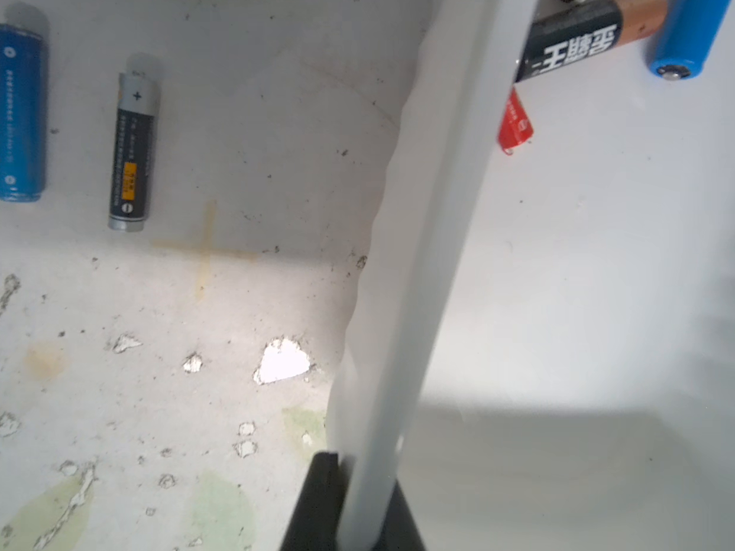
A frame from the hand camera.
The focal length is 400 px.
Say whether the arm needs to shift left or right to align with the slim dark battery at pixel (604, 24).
right
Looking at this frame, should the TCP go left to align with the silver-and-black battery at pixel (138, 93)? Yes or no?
Yes.
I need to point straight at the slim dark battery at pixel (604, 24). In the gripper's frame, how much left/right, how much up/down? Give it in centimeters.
right: 7.3, up: 8.5
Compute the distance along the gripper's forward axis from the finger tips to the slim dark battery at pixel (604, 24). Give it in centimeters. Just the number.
6.4
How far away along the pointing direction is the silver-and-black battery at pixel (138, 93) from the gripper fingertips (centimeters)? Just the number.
5.4
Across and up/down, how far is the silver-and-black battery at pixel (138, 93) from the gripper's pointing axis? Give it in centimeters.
left: 6.0, up: 6.8
